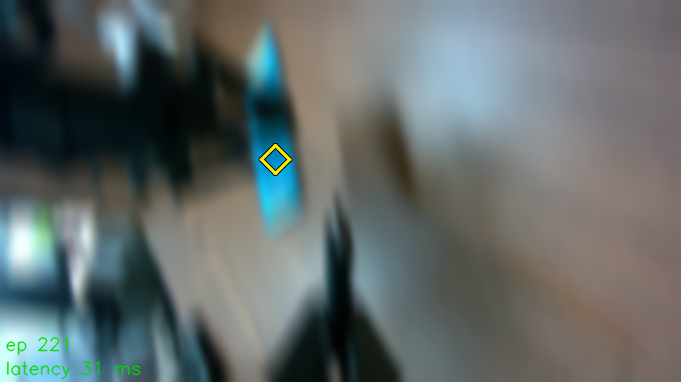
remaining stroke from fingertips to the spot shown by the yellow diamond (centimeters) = 17
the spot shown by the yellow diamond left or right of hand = left
